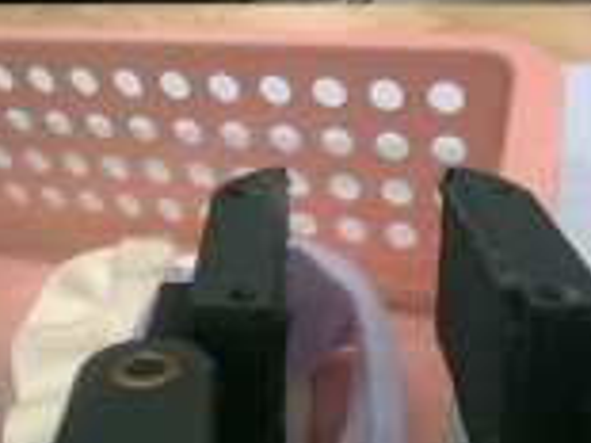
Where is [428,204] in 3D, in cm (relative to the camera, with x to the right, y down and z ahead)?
(3.6, -0.5, 22.1)

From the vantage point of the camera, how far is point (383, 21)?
0.405 meters

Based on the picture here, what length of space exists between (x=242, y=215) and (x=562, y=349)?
3.8cm

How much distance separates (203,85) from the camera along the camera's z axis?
0.222 meters

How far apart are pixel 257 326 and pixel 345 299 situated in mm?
77

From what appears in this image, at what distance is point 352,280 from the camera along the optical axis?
147mm

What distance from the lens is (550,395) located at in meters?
0.077

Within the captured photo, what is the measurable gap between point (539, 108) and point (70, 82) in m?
0.136

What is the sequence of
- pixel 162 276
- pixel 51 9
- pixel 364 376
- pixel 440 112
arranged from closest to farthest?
pixel 364 376 → pixel 440 112 → pixel 162 276 → pixel 51 9

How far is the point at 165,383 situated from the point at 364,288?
82 millimetres

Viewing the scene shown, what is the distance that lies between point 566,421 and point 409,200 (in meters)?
0.148

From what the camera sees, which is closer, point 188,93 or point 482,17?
point 188,93

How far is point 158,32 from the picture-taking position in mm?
221

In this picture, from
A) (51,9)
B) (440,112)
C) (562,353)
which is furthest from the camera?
(51,9)

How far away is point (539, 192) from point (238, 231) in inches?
3.04

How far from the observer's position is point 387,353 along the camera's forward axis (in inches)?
5.51

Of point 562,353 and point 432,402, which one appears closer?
point 562,353

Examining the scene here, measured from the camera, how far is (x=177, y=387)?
68 millimetres

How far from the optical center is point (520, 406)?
77 mm

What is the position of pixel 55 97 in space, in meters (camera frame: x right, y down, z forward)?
(-0.071, -0.037, 0.245)

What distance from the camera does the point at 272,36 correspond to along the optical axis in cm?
21.0

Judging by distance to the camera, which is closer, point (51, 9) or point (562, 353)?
point (562, 353)

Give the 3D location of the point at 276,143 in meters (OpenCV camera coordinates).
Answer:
(-0.005, -0.021, 0.227)
